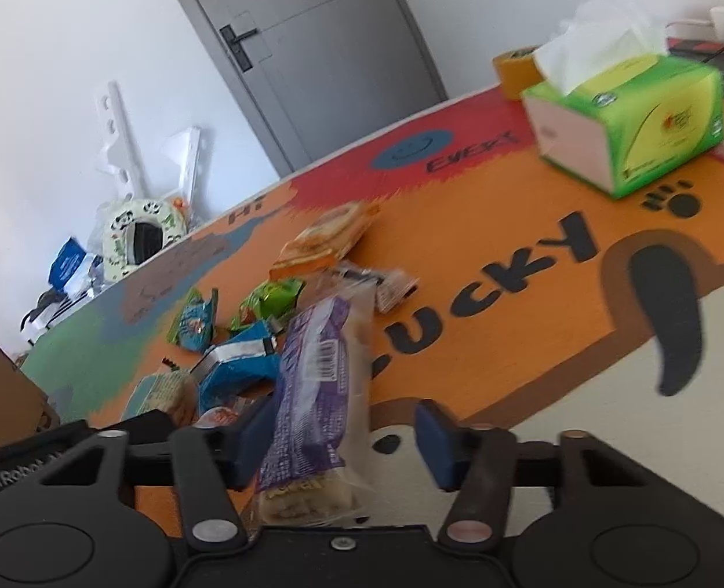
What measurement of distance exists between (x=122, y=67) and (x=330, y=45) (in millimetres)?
919

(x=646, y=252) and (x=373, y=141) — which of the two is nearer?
(x=646, y=252)

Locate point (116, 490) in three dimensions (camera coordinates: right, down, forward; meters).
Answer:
(-0.043, 0.035, 0.062)

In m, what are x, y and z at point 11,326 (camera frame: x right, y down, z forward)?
(-2.070, 0.183, 1.943)

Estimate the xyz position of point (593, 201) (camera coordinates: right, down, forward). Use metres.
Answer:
(0.147, -0.059, 0.244)

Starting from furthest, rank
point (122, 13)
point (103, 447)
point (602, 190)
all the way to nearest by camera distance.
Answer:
point (122, 13)
point (602, 190)
point (103, 447)

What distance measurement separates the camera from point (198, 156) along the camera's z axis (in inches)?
66.78

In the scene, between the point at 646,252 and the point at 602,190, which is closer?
the point at 646,252

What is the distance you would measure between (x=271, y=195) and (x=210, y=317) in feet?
0.89

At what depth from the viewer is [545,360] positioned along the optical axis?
6.87 inches

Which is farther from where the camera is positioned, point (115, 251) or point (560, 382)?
point (115, 251)

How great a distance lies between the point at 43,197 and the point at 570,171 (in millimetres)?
2230

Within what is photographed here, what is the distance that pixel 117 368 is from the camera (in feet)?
1.12

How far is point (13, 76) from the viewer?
52.28 inches

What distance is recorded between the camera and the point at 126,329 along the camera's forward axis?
0.40 meters

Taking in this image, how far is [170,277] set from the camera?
46.2 centimetres

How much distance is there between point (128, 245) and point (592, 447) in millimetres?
1816

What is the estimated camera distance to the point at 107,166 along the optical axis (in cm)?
159.1

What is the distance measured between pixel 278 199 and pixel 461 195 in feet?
0.82

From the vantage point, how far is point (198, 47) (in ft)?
5.03

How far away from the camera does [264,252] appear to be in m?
0.39

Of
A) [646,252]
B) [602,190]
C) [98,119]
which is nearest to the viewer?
[646,252]

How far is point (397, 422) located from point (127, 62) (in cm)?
196.0
